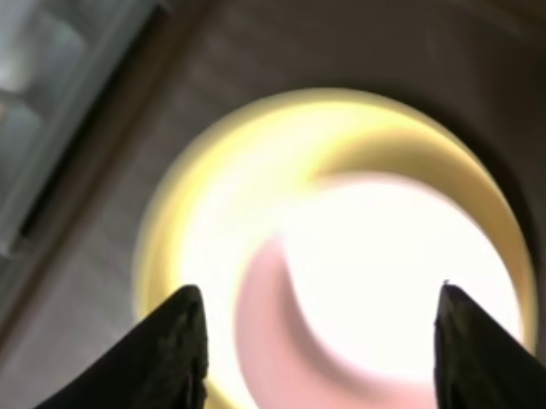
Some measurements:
**To grab the plate @ <184, 236>, do I steer left or right?**
Looks like left.

**How far past the fingertips, in the pointing direction, is the plate @ <184, 236>?**
Estimated 158 millimetres.

